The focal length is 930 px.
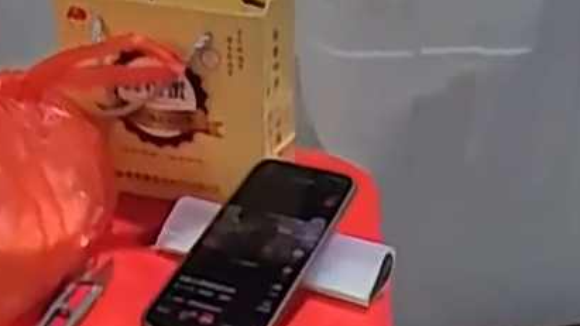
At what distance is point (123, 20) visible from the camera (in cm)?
61.3

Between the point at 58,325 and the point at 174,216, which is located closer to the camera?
the point at 58,325

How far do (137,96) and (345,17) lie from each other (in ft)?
1.263

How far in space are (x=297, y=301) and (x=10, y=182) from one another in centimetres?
17.7

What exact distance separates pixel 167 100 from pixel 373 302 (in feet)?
0.633

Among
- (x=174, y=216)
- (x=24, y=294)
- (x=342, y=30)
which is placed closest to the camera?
(x=24, y=294)

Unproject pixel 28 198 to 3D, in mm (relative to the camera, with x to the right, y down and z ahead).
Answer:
(-143, 20, 531)

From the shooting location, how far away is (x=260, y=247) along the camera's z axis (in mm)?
565

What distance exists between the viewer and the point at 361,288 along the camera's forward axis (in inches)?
22.04

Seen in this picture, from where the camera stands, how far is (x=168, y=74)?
23.35 inches

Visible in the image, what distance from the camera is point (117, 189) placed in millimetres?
669

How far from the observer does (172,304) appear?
539 millimetres

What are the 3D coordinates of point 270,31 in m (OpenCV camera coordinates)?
(-0.012, -0.085, 0.612)

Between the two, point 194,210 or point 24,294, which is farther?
point 194,210

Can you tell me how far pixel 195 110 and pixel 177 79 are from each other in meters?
0.028

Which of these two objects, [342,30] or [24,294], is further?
[342,30]

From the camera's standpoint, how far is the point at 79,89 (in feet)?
2.028

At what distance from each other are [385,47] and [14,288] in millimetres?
568

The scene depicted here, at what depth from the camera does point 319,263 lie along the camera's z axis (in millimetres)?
570

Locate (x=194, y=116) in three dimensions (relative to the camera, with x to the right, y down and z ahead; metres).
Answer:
(-0.063, -0.031, 0.629)

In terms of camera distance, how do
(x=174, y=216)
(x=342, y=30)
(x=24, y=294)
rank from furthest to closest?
(x=342, y=30) → (x=174, y=216) → (x=24, y=294)

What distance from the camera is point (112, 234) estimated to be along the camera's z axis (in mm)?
631

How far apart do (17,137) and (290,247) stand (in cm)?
16.6
